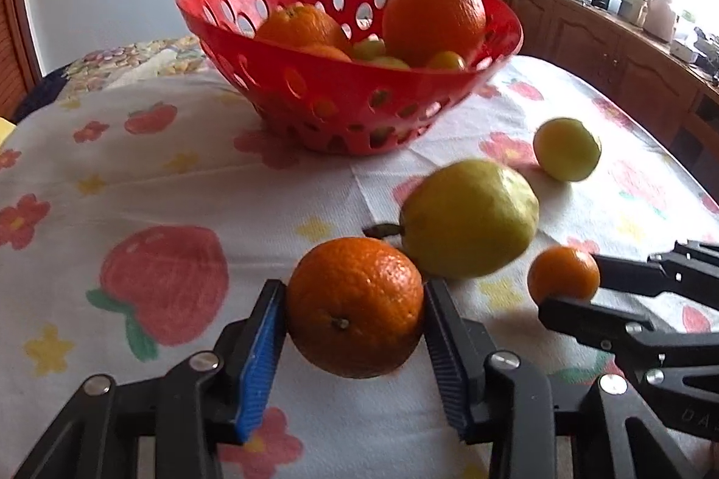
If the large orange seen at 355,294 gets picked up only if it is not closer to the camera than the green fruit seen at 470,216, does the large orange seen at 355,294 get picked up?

no

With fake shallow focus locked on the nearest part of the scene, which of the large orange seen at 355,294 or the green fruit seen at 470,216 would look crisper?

the large orange

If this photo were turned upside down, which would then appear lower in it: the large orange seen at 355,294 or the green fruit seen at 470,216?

the green fruit

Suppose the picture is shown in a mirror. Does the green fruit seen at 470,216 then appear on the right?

no

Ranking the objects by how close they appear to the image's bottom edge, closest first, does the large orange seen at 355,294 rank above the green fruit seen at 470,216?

yes

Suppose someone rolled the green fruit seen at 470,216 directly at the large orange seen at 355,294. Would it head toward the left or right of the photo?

left

